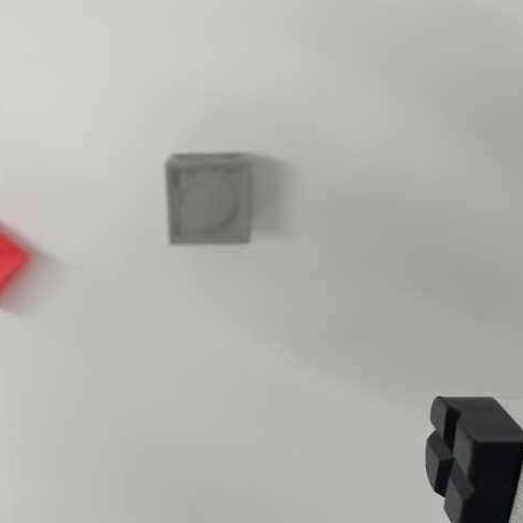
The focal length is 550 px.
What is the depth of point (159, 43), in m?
0.375
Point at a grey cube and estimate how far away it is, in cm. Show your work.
Position in the image: (209, 204)
Edge pixels: (168, 198), (250, 198)
Apparent span = 250 − 168 = 82 px
Actual span ≈ 5.2 cm
Depth = focal length × actual span ÷ apparent span = 550 × 5.2 ÷ 82 = 34.9 cm
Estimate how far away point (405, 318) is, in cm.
43.0
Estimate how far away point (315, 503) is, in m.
0.478
